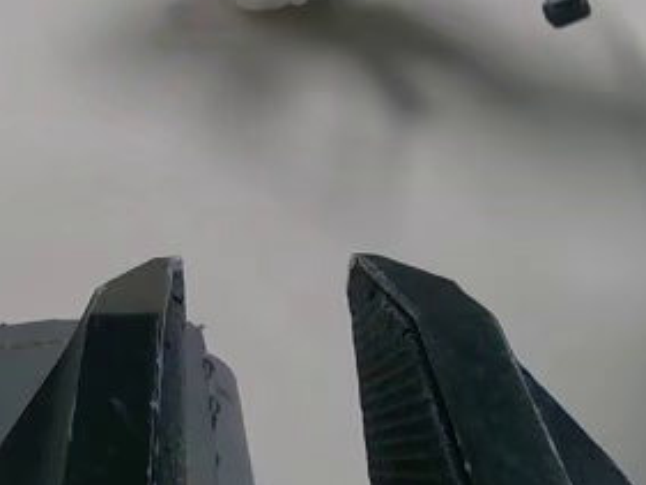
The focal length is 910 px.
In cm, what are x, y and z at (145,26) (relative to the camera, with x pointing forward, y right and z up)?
(30.7, -6.1, 7.5)

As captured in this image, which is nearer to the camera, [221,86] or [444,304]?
[444,304]

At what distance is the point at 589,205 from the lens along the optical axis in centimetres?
30.1

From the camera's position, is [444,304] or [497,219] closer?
[444,304]

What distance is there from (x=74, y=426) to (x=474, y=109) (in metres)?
0.272

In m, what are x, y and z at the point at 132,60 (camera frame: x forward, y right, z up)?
(0.290, -0.062, 0.060)

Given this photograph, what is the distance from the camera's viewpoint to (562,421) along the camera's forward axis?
0.242ft

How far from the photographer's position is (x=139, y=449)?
0.065m

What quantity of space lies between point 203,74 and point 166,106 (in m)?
0.023

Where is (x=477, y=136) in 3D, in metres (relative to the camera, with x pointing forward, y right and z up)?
(0.311, 0.050, 0.035)

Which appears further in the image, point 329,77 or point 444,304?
point 329,77

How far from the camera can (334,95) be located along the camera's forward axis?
30.6 cm

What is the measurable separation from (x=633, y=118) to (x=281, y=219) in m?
0.160

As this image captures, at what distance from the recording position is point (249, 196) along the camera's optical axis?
25.8cm

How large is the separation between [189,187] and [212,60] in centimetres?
6.7

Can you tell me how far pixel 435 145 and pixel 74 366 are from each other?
23.8 centimetres

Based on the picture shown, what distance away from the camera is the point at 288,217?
0.256 meters

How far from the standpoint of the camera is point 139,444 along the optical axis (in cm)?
6.5

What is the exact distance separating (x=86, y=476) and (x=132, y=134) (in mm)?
210

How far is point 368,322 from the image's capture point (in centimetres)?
9.2

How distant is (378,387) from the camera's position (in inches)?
3.48
